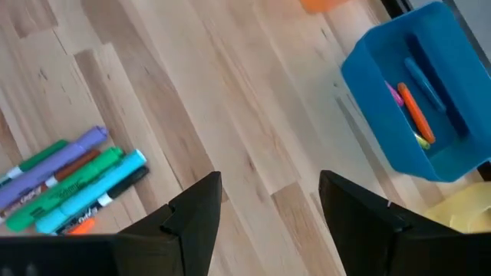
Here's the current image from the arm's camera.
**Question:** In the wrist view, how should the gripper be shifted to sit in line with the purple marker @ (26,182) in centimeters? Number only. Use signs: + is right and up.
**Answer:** [-23.6, -7.4]

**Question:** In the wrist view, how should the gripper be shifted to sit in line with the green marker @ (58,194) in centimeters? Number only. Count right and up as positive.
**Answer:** [-20.4, -8.5]

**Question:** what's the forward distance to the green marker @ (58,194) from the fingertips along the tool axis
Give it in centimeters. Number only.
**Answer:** 11.8

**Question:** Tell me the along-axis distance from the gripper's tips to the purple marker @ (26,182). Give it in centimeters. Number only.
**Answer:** 12.1

